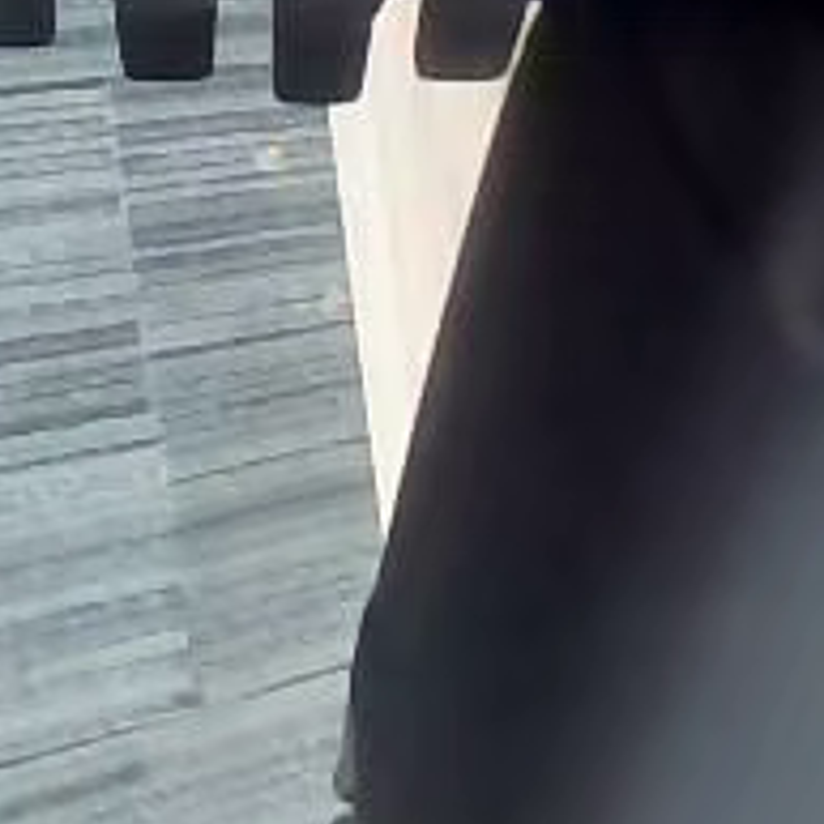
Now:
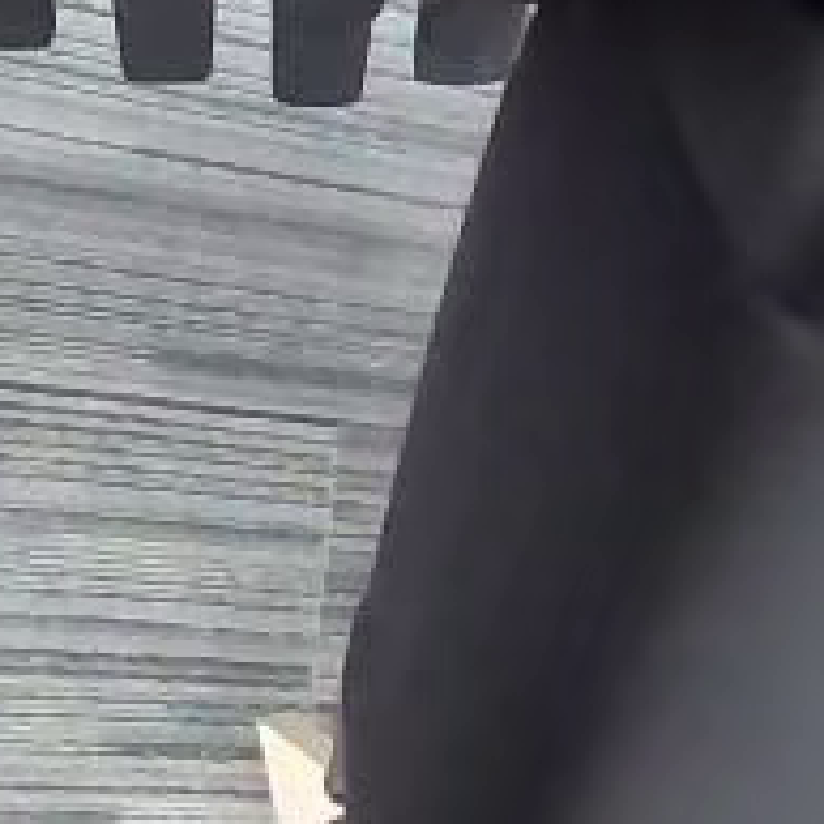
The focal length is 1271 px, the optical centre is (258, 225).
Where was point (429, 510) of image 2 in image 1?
on the gripper
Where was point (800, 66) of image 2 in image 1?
on the gripper
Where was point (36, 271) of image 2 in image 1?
out of view
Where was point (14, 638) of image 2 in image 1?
out of view
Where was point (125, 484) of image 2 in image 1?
out of view
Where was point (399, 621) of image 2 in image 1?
on the gripper
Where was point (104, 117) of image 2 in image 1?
out of view
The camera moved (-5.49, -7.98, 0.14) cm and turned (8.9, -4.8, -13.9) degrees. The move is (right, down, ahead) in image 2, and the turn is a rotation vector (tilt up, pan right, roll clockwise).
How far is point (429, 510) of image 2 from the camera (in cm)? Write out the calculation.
Match in image 1: it moves with the camera, so can't triangulate
Estimated depth: about 6.3 cm
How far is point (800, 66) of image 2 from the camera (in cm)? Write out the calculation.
Match in image 1: it moves with the camera, so can't triangulate
Estimated depth: about 4.2 cm
